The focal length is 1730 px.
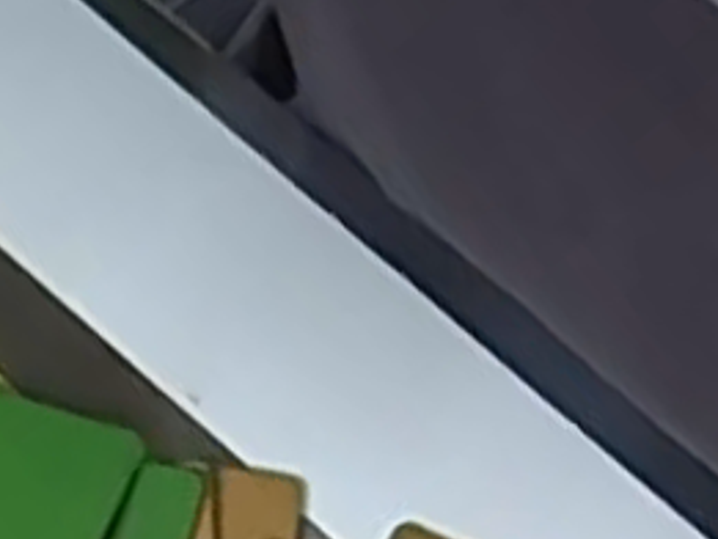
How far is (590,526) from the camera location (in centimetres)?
30.4

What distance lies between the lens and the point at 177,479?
293 millimetres

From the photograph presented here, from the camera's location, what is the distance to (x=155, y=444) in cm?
29.7

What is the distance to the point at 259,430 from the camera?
30.7 centimetres

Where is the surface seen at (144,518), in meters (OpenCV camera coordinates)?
(-0.036, 0.042, 0.288)

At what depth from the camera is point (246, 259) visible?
1.054 feet

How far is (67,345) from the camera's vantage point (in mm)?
309

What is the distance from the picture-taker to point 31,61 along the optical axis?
343mm

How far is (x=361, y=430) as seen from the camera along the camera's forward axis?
12.12 inches

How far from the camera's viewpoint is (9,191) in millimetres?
330

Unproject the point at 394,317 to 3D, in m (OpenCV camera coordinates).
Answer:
(0.006, 0.009, 0.316)
